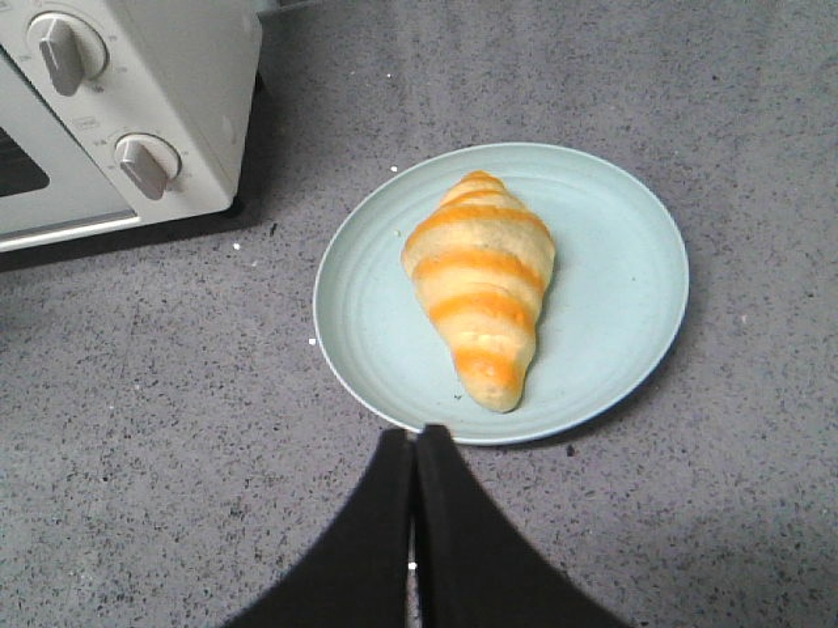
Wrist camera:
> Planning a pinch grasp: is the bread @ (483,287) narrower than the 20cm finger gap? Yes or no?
yes
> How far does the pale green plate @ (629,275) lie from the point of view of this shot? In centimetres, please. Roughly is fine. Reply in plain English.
By my estimate, the pale green plate @ (629,275) is 35cm from the camera.
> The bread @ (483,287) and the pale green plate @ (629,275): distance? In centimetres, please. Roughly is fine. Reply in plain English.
The Euclidean distance from the bread @ (483,287) to the pale green plate @ (629,275) measures 9cm.
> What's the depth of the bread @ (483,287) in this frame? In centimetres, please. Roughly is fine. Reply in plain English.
The bread @ (483,287) has a depth from the camera of 32cm.
